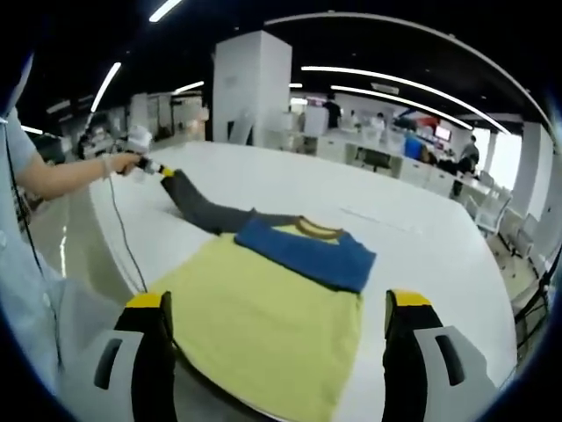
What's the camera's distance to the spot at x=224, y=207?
~0.563 meters
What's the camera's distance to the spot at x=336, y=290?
~0.312 meters
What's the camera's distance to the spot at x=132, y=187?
~0.686 meters
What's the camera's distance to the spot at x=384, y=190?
~0.779 meters
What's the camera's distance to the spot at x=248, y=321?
~0.255 meters
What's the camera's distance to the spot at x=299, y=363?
~0.195 meters
